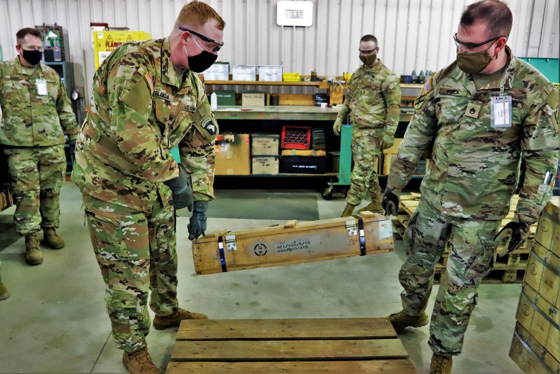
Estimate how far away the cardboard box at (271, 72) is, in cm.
657.8
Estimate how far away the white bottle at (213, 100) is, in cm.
630.9
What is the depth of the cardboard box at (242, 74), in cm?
655.9
